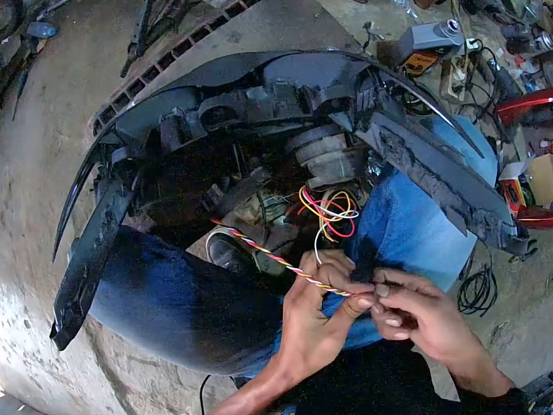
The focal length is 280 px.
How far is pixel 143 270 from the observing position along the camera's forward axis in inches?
11.28

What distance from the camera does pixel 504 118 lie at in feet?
1.905

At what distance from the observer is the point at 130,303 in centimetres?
27.2

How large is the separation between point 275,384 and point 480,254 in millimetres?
737

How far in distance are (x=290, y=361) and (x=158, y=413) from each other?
3.048 feet

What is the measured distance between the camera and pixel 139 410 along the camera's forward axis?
0.780m

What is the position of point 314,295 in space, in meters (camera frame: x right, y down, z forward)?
(0.036, 0.083, 0.251)

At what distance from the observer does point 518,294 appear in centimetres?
68.1

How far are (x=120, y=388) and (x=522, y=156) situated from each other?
166.8cm

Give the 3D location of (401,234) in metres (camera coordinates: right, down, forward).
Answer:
(0.136, 0.028, 0.279)

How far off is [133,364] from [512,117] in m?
1.503

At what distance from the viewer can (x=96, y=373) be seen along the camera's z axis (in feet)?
2.550

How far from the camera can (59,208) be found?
0.670 metres

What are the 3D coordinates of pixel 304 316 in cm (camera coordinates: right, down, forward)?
(2.7, 10.3, 24.6)

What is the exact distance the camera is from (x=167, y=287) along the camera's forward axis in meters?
0.296

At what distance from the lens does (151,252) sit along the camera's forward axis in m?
0.298
